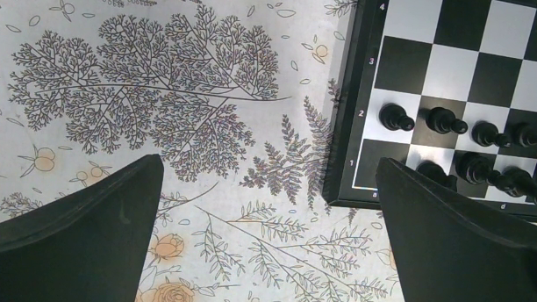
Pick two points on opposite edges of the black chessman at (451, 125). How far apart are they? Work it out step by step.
Real size ≈ 2.4 cm
Edge pixels: (429, 114), (465, 132)
Size in pixels = √((465 − 429)² + (132 − 114)²) = 40 px
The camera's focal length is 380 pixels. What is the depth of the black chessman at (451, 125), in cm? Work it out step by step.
Distance from the camera = focal length × real size ÷ size in pixels = 380 × 2.4 ÷ 40 = 22.8 cm
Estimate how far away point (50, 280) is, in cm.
7.4
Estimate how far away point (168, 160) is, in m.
0.234
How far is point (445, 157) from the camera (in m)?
0.242
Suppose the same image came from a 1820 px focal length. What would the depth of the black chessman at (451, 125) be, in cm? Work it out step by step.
Distance from the camera = focal length × real size ÷ size in pixels = 1820 × 2.4 ÷ 40 = 109.2 cm
